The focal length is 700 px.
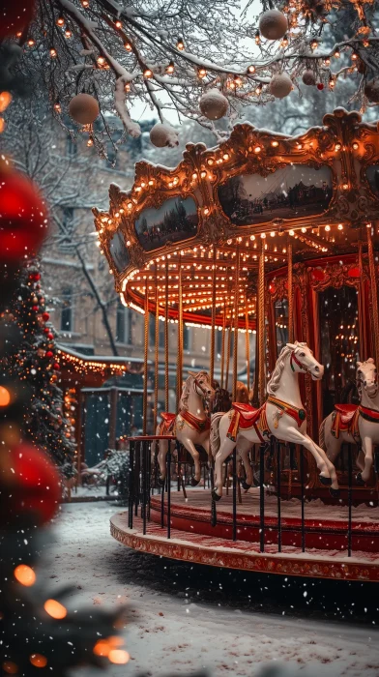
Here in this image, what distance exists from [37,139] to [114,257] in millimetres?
14069

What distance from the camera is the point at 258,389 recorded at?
404 inches

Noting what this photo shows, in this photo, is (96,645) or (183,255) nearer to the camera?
(96,645)

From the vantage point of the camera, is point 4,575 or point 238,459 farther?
point 238,459

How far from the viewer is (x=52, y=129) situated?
2125 cm

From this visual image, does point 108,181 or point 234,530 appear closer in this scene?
point 234,530

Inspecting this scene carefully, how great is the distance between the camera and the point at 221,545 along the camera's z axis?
6.59 meters

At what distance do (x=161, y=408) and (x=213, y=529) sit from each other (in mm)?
26235

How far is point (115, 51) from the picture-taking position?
1092 centimetres

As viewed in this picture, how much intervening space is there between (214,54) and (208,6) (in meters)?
0.91

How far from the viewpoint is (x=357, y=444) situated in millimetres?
8203

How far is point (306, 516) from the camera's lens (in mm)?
6957

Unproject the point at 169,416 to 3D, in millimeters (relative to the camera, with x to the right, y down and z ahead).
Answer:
(-288, 1131, 10148)

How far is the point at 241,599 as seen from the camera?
22.9 ft

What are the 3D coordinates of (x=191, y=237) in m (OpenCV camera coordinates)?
(0.03, -1.24, 8.59)

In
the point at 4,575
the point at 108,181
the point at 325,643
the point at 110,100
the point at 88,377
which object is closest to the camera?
the point at 4,575

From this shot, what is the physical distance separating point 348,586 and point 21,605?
17.4ft

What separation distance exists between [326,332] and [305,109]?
20.3m

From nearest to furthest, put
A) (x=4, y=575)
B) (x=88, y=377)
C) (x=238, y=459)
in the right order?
1. (x=4, y=575)
2. (x=238, y=459)
3. (x=88, y=377)

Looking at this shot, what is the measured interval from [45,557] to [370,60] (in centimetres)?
734

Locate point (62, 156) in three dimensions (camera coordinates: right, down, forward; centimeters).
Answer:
(-505, -724, 2772)

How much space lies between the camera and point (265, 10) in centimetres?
834

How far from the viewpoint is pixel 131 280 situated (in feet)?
37.7
